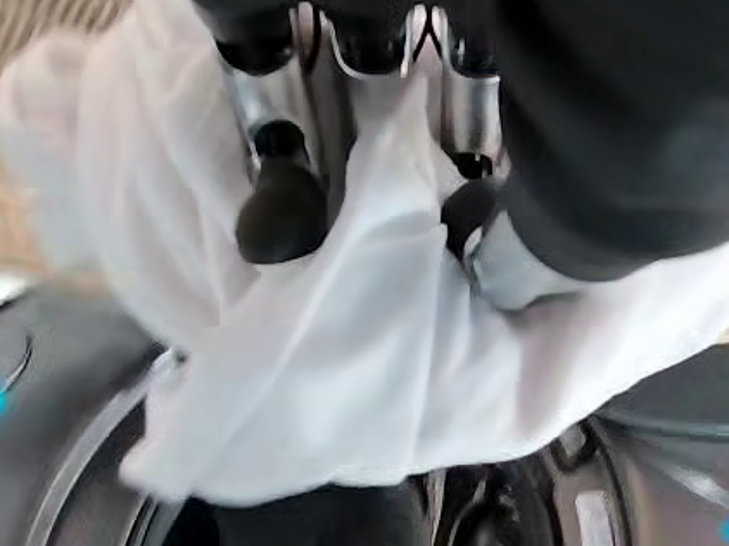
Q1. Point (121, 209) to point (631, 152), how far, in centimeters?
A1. Estimated: 13.0 centimeters.

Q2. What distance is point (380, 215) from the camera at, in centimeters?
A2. Depth: 11.2 centimeters.

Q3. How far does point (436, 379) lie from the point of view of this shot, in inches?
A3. It's 4.8 inches away.

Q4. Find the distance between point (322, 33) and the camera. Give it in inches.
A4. 5.1 inches or so.

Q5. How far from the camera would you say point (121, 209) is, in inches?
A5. 5.9 inches or so.

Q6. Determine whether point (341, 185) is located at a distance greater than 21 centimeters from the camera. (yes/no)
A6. no

